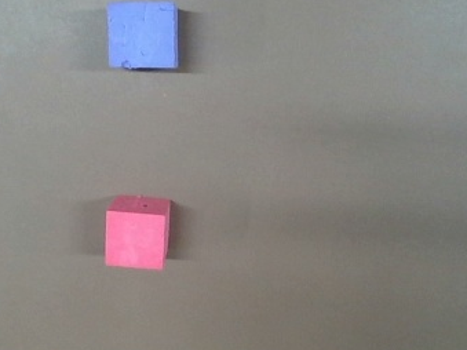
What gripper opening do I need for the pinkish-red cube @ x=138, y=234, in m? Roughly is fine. around 0.06 meters
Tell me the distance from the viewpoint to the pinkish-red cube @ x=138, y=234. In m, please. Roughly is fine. around 0.54 meters
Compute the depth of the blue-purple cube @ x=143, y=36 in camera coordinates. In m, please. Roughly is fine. around 0.49 meters
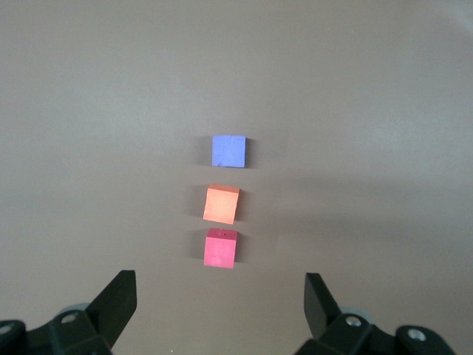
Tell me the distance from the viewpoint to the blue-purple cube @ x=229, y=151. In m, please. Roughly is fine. around 0.54 meters
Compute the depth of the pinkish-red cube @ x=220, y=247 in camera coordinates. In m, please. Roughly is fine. around 0.57 meters
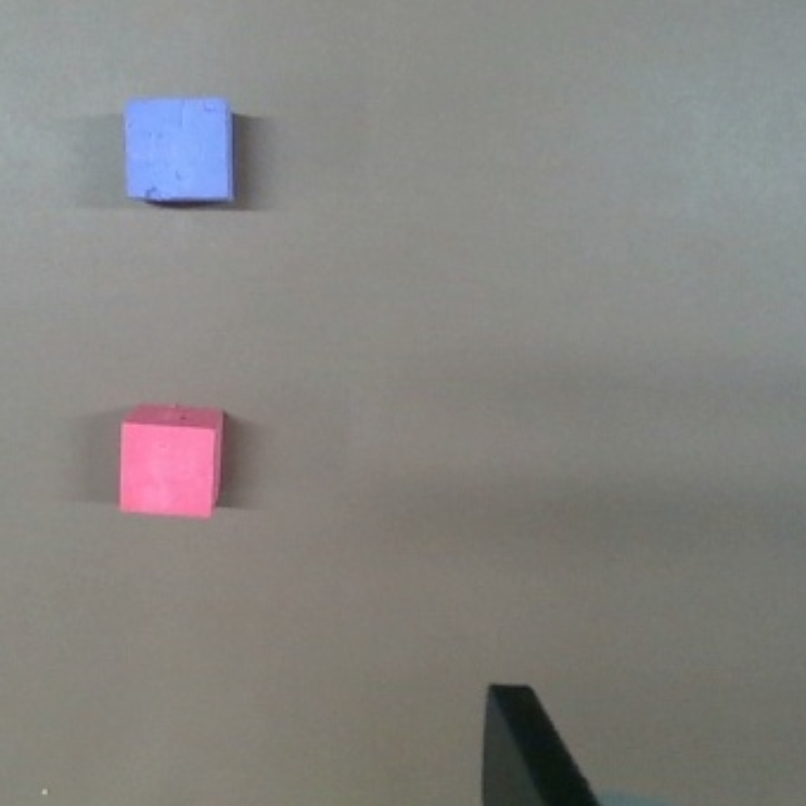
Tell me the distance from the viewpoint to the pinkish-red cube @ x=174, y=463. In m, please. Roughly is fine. around 0.59 meters
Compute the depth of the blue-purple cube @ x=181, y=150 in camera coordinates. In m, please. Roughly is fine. around 0.56 meters
